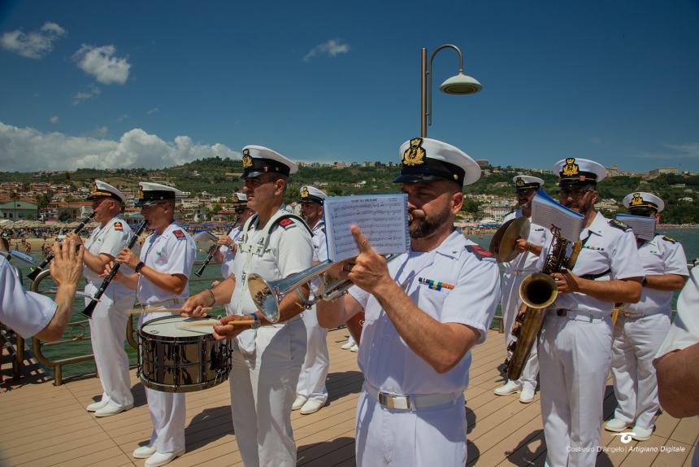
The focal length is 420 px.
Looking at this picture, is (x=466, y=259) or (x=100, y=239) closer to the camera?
(x=466, y=259)

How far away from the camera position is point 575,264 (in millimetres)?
3404

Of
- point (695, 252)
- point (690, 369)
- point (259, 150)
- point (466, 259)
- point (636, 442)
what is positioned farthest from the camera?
point (695, 252)

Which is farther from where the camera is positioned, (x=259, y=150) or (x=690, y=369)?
(x=259, y=150)

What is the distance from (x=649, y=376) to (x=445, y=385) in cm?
395

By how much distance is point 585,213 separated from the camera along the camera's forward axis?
358 cm

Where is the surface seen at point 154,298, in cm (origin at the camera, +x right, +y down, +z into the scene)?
(-199, 67, 428)

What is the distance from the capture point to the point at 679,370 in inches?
52.4

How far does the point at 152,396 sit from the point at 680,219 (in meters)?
84.1

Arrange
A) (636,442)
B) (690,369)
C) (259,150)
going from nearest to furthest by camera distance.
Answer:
1. (690,369)
2. (259,150)
3. (636,442)

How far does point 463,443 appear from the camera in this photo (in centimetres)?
210

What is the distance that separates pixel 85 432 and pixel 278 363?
3.10 meters

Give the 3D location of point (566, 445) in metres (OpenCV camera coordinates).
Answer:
(1.70, 1.66, 3.27)

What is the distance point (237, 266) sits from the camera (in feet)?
10.8

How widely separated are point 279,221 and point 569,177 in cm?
249

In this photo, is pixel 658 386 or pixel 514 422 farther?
pixel 514 422

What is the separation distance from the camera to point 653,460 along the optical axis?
3896 millimetres

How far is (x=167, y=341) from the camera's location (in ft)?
9.50

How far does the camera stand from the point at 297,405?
17.1 feet

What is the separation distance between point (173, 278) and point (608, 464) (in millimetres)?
4474

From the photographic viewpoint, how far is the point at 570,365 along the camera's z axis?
3.24 meters

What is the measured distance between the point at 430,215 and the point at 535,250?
9.07 ft

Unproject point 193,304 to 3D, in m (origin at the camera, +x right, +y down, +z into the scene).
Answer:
(-1.27, 0.58, 3.39)
